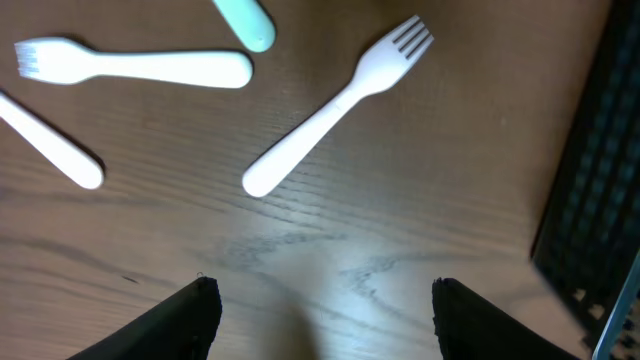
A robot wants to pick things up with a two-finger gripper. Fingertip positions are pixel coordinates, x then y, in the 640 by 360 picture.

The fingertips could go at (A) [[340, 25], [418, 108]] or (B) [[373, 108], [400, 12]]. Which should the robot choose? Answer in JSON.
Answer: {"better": "A", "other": "slips"}

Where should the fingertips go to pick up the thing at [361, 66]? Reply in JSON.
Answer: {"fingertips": [[356, 37], [405, 95]]}

